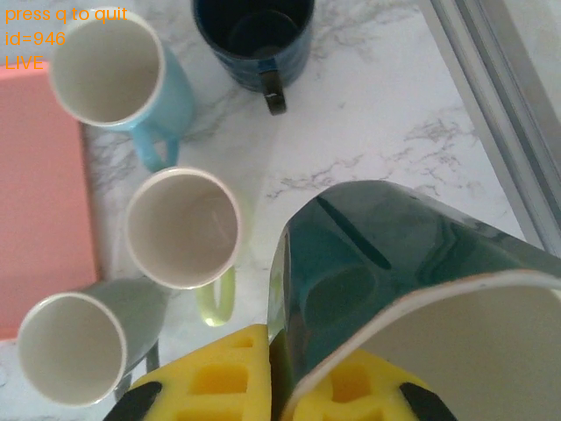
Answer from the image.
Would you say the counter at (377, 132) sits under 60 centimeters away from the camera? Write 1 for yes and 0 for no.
1
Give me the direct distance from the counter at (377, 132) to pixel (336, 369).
28.7 centimeters
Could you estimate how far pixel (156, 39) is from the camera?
23.2 centimeters
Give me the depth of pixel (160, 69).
23.1 centimeters
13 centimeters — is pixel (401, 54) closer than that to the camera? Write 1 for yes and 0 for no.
0
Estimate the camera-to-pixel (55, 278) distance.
34.4 centimeters
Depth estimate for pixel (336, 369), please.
7.0 centimeters
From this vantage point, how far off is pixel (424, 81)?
32.0 centimeters
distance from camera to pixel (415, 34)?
32.1 centimeters
